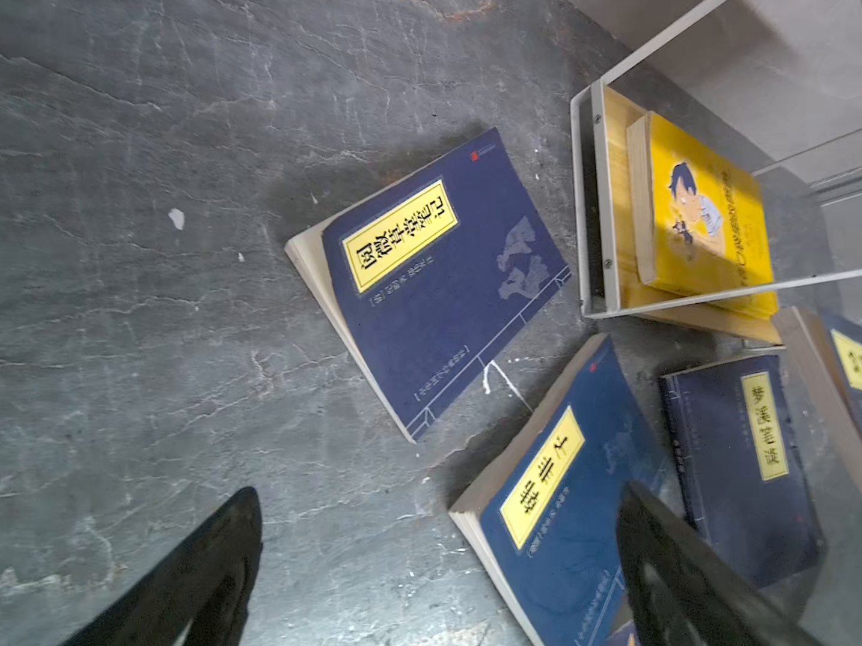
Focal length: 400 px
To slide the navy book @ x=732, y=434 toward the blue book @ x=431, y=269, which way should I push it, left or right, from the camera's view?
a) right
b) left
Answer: b) left
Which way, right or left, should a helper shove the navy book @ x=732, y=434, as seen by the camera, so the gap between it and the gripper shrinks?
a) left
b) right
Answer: a) left
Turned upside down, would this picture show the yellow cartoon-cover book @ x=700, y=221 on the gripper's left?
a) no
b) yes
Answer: b) yes
